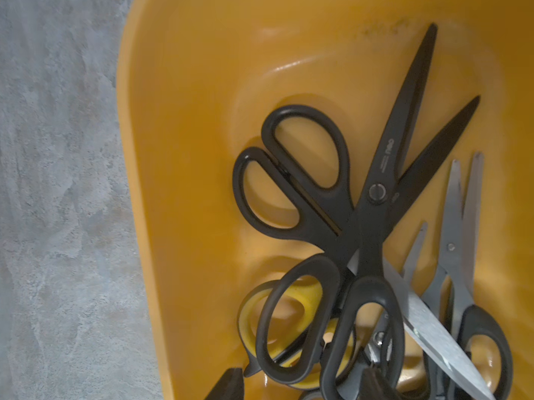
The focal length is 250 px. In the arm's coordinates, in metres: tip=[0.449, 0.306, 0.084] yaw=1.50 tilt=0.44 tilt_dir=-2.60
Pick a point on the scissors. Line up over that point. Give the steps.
Scissors: pixel (391, 193)
Where the gripper would land: (319, 336)
Gap right in the image ≈ 0.031 m
Gap up in the image ≈ 0.065 m
Image right, in the arm's axes = (cos(yaw), sin(yaw)) = (cos(1.50), sin(1.50)) = (0.071, 0.997)
Image up, in the arm's axes = (-sin(yaw), cos(yaw)) = (-0.997, 0.071)
Move = gap right × image right + gap up × image up = 0.031 × (0.071, 0.997) + 0.065 × (-0.997, 0.071) = (-0.063, 0.036) m
Target = tip + move = (0.449, 0.306) + (-0.063, 0.036) = (0.386, 0.342) m
Distance to move = √((-0.063)² + 0.036²) = 0.073 m
Lined up to begin with (within 0.02 m)? 0.073 ≥ 0.02, so no
